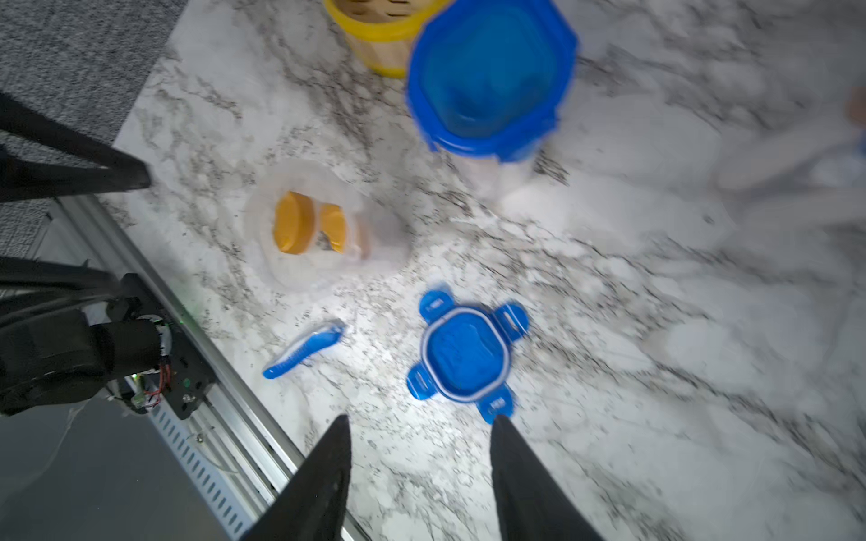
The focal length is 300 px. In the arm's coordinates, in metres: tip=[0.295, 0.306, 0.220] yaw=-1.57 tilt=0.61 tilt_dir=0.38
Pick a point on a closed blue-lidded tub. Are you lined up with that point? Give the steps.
Closed blue-lidded tub: at (492, 80)
Spot straight below the gripper: (477, 340)
Gap right in the image ≈ 0.021 m
Gap up in the image ≈ 0.150 m
Image right, in the arm's axes = (cos(yaw), sin(yaw)) = (cos(-1.57), sin(-1.57)) = (0.001, -1.000)
Image up, in the arm's axes = (-sin(yaw), cos(yaw)) = (1.000, 0.001)
Move = gap right * image right + gap up * image up = 0.021 * (0.001, -1.000) + 0.150 * (1.000, 0.001) = (0.150, -0.021) m
New position = tip + move = (0.295, 0.306) + (0.150, -0.021) = (0.445, 0.285) m
Distance to move = sqrt(0.150^2 + (-0.021)^2) = 0.151 m
Lined up (within 0.02 m)? 0.151 >= 0.02, so no
